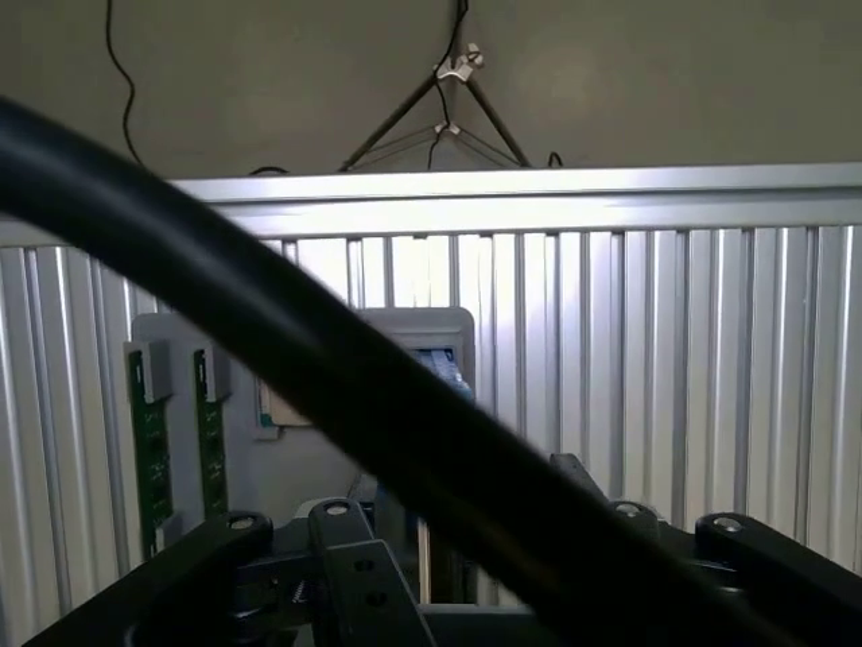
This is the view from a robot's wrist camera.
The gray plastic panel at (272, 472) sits 32.3 centimetres from the camera.
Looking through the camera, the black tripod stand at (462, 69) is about 76.2 centimetres away.
